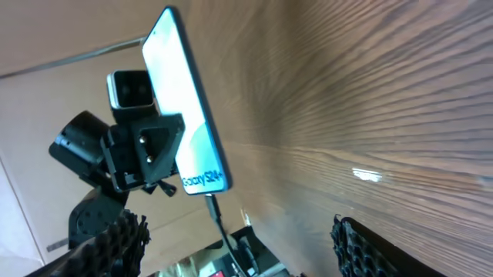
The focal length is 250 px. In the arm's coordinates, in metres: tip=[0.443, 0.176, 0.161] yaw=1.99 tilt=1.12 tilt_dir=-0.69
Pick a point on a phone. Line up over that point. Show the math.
Phone: pixel (168, 58)
Going straight down, the gripper lands: right of the picture
Gap right in the picture ≈ -0.177 m
Gap up in the picture ≈ -0.025 m
Picture right, in the arm's axes = (cos(yaw), sin(yaw)) = (cos(1.99), sin(1.99)) = (-0.407, 0.913)
Picture up, in the arm's axes = (-sin(yaw), cos(yaw)) = (-0.913, -0.407)
Move = gap right · picture right + gap up · picture up = -0.177 · (-0.407, 0.913) + (-0.025) · (-0.913, -0.407) = (0.095, -0.151) m
New position = tip + move = (0.443, 0.176) + (0.095, -0.151) = (0.538, 0.025) m
Length of the move = √(0.095² + (-0.151)²) = 0.178 m
Already lined up (within 0.02 m)? 0.178 ≥ 0.02, so no
